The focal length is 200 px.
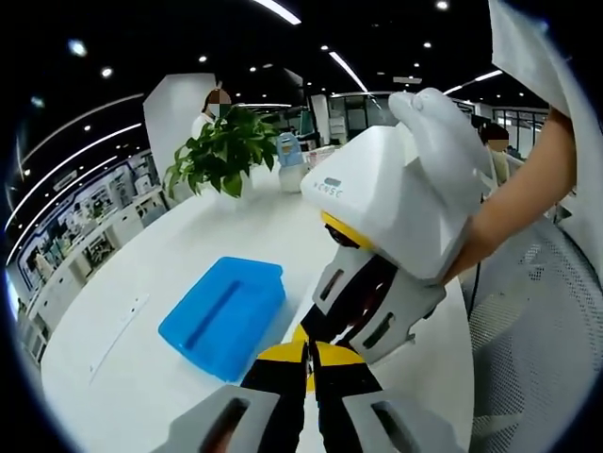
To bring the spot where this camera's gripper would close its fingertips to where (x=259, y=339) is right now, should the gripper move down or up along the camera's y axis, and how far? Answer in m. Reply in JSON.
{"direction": "down", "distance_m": 0.068}

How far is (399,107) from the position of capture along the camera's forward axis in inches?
2.46

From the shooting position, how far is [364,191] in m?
0.064

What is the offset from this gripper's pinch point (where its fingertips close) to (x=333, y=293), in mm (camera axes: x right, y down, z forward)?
(13, -20, 24)

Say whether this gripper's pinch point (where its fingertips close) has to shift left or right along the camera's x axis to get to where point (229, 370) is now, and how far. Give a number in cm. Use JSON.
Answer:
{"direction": "left", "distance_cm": 9.2}

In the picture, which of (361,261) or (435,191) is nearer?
(435,191)

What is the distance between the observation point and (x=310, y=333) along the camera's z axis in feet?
0.471

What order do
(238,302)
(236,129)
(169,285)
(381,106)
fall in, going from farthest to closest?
(381,106), (236,129), (169,285), (238,302)

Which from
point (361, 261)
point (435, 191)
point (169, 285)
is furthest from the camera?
point (169, 285)

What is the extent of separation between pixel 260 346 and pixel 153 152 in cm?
342.1

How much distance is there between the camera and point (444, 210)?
0.205 ft

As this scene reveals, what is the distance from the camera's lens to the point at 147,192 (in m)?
2.223

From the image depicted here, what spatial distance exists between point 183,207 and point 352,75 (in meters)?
5.263

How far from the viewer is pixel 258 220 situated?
0.529 m

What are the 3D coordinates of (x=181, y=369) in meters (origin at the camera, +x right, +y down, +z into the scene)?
(-0.180, 0.179, 0.190)

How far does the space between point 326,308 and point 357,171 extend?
0.103 m

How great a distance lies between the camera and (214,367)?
0.500 feet

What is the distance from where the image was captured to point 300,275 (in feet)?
1.070

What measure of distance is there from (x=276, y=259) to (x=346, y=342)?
26.9cm

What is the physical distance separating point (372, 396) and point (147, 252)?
2.405 feet

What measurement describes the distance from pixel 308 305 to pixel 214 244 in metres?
0.317

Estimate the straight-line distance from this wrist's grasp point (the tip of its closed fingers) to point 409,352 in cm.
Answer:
14.5

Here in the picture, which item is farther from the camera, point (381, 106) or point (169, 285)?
point (381, 106)

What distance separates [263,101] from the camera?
3.896 meters

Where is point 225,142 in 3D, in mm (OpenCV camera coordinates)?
(-223, -259, 441)

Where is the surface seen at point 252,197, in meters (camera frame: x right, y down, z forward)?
(-0.217, -0.163, 0.703)

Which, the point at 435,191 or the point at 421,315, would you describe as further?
the point at 421,315
